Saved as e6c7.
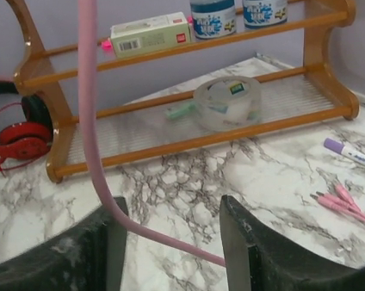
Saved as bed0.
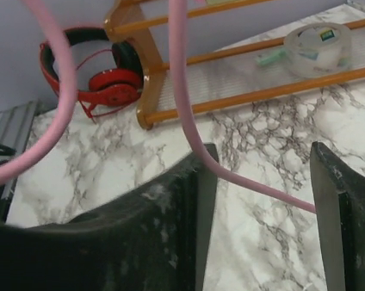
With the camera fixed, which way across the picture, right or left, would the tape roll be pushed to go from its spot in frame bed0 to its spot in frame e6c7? Left.
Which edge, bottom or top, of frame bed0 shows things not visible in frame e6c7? Bottom.
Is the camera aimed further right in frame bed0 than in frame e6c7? No.
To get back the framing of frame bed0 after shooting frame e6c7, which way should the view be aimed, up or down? Down.
